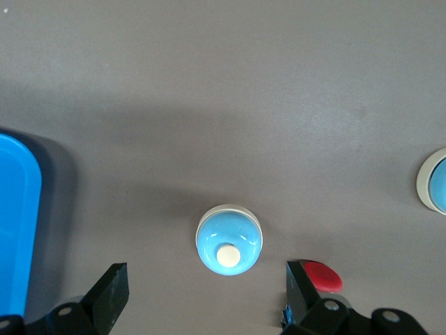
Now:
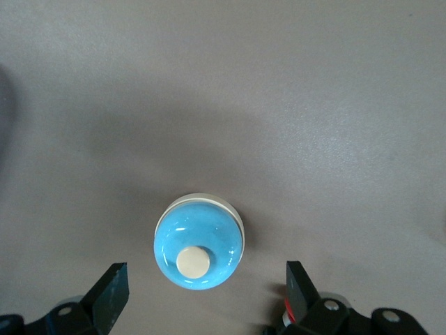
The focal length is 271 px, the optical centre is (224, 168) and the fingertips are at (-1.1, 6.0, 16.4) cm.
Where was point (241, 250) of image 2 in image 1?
[260, 241]
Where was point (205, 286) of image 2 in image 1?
[239, 271]
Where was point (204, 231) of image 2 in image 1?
[231, 233]
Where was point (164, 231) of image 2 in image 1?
[203, 237]
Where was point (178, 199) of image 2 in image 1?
[208, 212]
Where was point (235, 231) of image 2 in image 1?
[253, 227]
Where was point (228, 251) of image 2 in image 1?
[252, 243]
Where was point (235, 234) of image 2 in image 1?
[253, 230]
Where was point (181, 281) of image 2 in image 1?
[222, 270]
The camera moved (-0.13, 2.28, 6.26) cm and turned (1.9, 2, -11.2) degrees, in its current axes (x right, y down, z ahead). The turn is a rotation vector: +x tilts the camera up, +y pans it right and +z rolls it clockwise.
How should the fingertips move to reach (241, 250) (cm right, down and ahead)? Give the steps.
Match in image 1: (260, 241)
Lens distortion: small
With the camera's turn undone = (260, 241) rotated by (-1.9, -2, 11.2) degrees = (235, 255)
Parallax in x = 235 − 241 = -6 px, too small to triangulate
Depth by eye ≈ 17.2 cm
Right of the camera = (x − centre x) × depth / focal length = (241 − 224) × 17.2 / 271 = 1.1 cm
Down from the camera = (y − centre y) × depth / focal length = (250 − 168) × 17.2 / 271 = 5.2 cm
Offset = (right, down, depth) − fingertips = (1.1, 5.2, 17.2) − (-1.1, 6.0, 16.4) = (2.2, -0.8, 0.8) cm
Between the fingers? maybe
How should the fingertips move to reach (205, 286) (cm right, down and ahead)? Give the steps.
Match in image 1: (239, 271)
Lens distortion: small
With the camera's turn undone = (239, 271) rotated by (-1.9, -2, 11.2) degrees = (208, 281)
Parallax in y = 281 − 286 = -5 px, too small to triangulate
Depth by eye ≈ 16.6 cm
Right of the camera = (x − centre x) × depth / focal length = (205 − 224) × 16.6 / 271 = -1.2 cm
Down from the camera = (y − centre y) × depth / focal length = (286 − 168) × 16.6 / 271 = 7.2 cm
Offset = (right, down, depth) − fingertips = (-1.2, 7.2, 16.6) − (-1.1, 6.0, 16.4) = (-0.1, 1.2, 0.2) cm
Between the fingers? maybe
